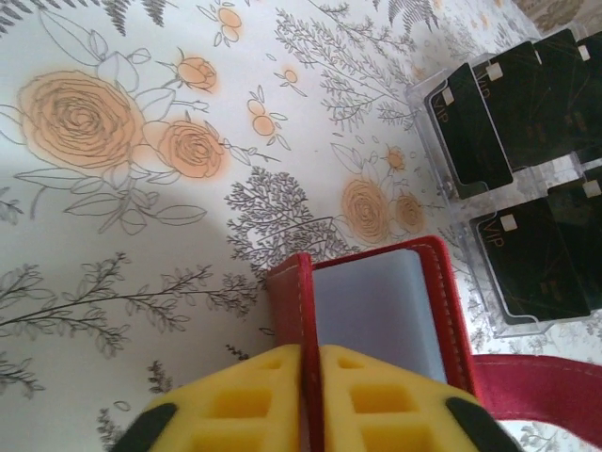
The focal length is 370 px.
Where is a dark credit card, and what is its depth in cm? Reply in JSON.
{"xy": [521, 239], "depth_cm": 26.0}
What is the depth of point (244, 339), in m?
0.15
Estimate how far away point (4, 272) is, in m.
0.11
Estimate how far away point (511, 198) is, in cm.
26.7
